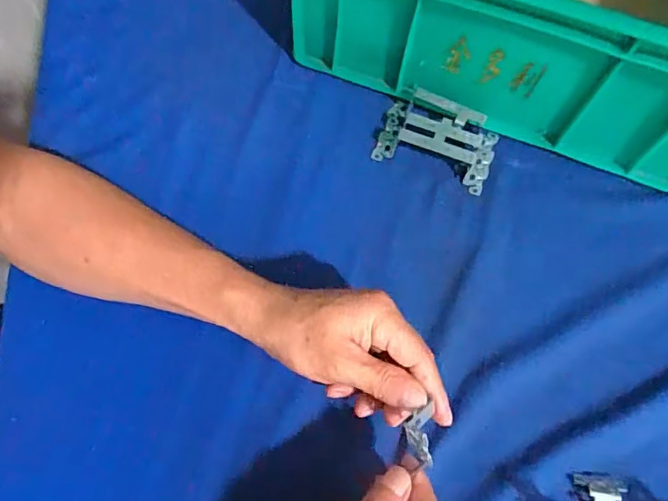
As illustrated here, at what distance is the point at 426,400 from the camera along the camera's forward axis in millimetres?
313

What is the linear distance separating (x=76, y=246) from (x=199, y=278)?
94 millimetres

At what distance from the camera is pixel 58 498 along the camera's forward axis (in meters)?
0.375

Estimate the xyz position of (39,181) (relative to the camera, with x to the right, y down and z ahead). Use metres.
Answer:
(-0.209, -0.049, 0.343)

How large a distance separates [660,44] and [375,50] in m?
0.222

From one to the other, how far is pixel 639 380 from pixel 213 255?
13.11 inches

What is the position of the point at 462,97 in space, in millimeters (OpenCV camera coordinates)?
(120, -144, 478)

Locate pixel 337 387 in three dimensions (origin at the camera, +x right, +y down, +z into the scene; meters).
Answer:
(0.002, 0.097, 0.353)

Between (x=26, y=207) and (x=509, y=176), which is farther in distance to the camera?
(x=509, y=176)

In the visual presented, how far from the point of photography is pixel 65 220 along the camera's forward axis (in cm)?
34.4

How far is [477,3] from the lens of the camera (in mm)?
381

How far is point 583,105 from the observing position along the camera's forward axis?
431mm

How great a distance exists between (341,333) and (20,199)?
0.244 metres

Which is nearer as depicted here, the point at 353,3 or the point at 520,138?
the point at 353,3

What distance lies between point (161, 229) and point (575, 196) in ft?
1.185

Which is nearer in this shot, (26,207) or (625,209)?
(26,207)

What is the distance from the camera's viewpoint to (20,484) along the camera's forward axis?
1.217 feet

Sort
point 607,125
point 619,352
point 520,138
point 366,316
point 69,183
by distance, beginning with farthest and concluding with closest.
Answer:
point 520,138 → point 607,125 → point 619,352 → point 69,183 → point 366,316

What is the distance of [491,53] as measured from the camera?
0.422m

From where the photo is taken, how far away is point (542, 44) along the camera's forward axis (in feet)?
1.297

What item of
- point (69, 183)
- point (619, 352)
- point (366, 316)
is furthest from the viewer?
point (619, 352)

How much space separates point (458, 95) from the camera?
47.8 centimetres

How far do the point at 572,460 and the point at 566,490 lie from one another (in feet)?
0.068
